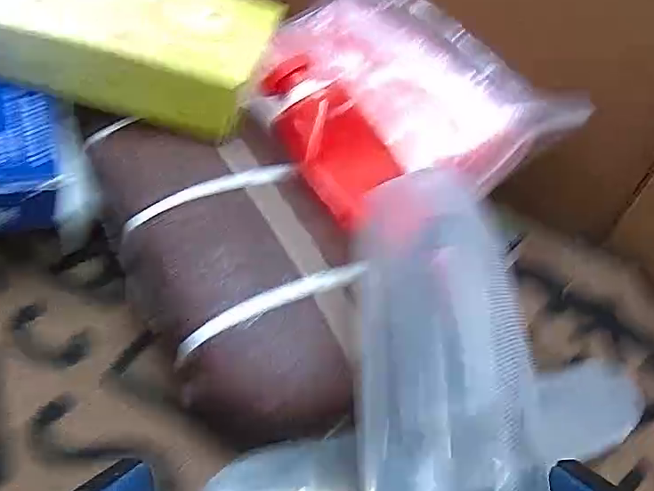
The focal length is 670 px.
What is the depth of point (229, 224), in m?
0.178
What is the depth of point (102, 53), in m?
0.182
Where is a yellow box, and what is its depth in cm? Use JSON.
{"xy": [118, 38], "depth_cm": 18.4}
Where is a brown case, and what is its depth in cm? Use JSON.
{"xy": [277, 376], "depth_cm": 16.6}
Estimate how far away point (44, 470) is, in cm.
15.1
